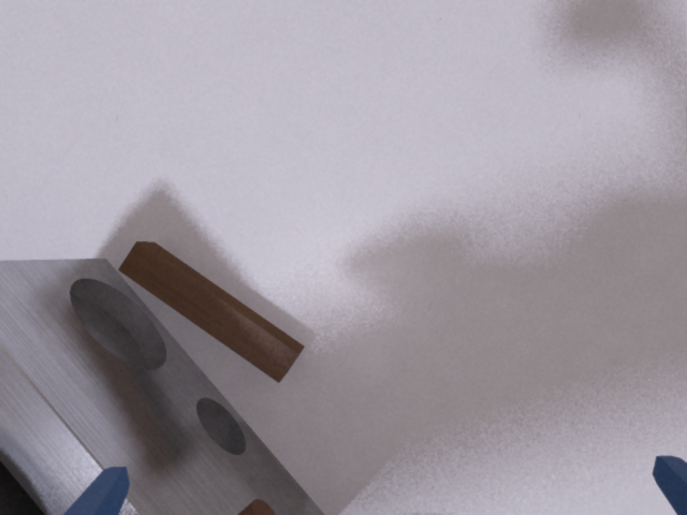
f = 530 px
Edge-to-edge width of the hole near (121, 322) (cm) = 4.6
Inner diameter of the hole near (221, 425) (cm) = 2.8
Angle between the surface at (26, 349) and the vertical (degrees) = 0
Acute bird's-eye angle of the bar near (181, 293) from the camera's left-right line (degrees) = 34
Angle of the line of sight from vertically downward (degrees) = 4
